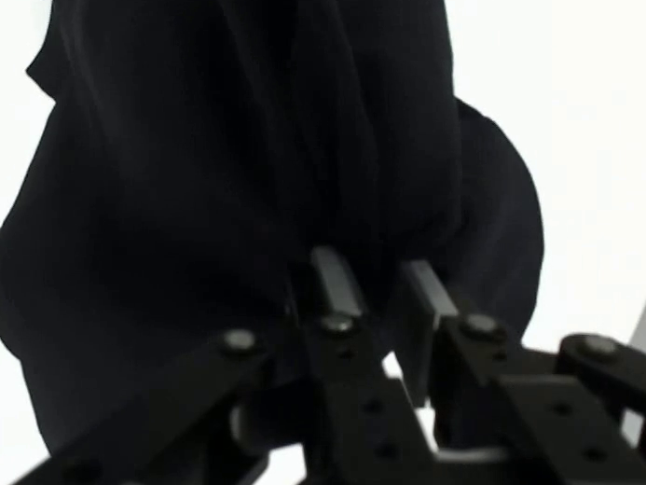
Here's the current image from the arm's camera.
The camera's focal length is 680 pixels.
Can you see the bunched black cloth? Yes or no?
yes
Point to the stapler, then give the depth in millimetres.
This photo doesn't show any stapler.
